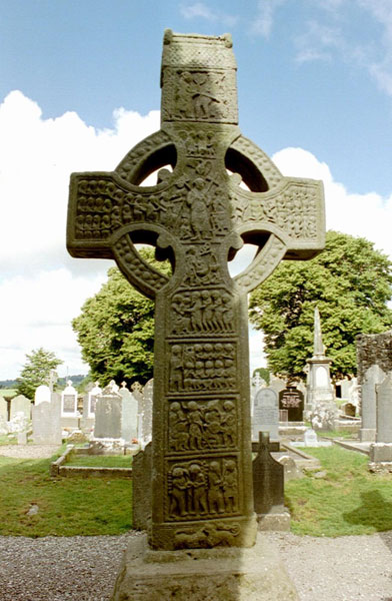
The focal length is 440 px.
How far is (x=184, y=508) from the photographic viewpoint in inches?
111

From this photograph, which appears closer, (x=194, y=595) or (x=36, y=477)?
(x=194, y=595)

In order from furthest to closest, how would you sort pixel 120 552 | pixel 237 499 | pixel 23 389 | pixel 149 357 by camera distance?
pixel 23 389 → pixel 149 357 → pixel 120 552 → pixel 237 499

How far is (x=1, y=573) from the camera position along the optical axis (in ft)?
16.9

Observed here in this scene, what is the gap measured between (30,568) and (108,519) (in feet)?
6.53

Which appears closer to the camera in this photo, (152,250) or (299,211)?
(299,211)

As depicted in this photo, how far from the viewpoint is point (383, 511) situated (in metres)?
7.48

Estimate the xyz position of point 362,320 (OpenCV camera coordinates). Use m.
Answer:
(10.38, 1.22, 27.66)

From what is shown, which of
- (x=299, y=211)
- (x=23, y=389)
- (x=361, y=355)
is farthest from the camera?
(x=23, y=389)

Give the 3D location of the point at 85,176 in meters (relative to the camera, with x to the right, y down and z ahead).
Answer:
(-0.80, -0.90, 3.22)

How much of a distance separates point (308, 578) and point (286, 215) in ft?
13.4

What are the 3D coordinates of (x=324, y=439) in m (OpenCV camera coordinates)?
(4.61, 4.97, 15.92)

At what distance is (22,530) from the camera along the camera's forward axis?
22.0 feet

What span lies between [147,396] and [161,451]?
46.6 feet

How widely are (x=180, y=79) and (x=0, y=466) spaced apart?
11.1 metres

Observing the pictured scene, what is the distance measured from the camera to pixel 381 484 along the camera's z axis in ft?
30.3

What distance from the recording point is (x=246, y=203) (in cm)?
332

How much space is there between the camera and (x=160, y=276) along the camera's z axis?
10.1ft

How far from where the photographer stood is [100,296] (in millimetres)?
32219

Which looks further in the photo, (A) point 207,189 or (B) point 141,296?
(B) point 141,296

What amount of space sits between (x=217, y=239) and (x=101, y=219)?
0.84m

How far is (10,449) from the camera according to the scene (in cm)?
1463

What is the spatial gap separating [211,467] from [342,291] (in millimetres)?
28318
